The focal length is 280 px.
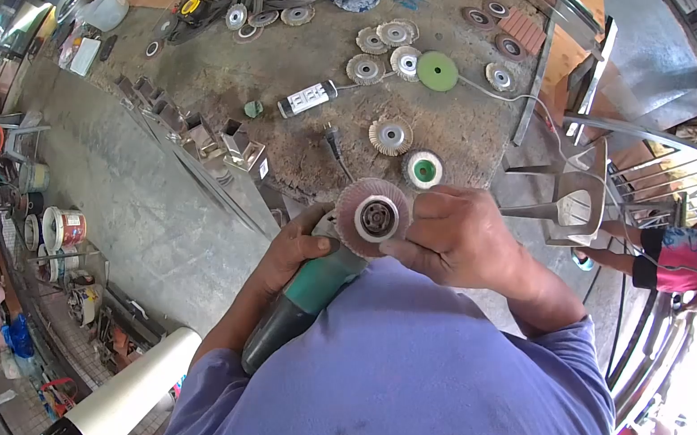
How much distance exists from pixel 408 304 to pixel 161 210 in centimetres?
157.0

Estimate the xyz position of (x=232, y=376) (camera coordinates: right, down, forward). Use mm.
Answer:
(-137, 186, 264)

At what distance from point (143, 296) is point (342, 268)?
171.3 centimetres

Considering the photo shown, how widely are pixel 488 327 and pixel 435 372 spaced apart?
0.290ft

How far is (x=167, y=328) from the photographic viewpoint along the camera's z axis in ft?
4.477

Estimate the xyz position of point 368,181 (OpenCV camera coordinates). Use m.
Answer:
(0.021, -0.037, 0.284)

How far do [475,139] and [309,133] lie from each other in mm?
377

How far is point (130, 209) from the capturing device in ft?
4.367

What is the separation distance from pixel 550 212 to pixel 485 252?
43.86 inches

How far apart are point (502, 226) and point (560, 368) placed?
0.538 feet

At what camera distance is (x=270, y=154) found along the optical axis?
0.575 meters

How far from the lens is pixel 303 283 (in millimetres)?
290

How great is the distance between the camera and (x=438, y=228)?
21.7cm

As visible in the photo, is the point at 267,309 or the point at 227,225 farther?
the point at 227,225

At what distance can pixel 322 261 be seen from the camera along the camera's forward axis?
0.293m

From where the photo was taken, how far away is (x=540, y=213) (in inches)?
40.40

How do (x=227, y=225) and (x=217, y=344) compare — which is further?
(x=227, y=225)

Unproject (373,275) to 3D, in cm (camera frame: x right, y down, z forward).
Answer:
(3.0, 7.0, 33.1)

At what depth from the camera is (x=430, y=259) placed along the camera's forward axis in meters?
0.224

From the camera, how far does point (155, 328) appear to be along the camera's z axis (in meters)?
1.306
